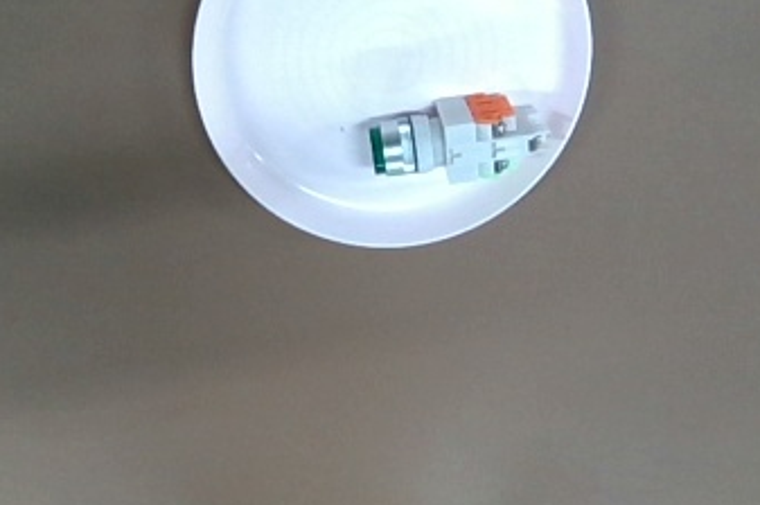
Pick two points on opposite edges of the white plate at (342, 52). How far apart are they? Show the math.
Real size ≈ 18.5 cm
Edges: (195, 52), (591, 52)
Size in the image = 591 - 195 = 396 px
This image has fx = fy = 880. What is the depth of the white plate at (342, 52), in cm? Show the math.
Depth = focal length · real size / size in the image = 880 · 18.5 / 396 = 41.1 cm
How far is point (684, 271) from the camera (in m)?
0.482
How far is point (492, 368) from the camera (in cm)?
50.7
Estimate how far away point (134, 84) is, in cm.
41.7
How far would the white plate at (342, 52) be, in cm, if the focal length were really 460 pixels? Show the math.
Depth = focal length · real size / size in the image = 460 · 18.5 / 396 = 21.5 cm
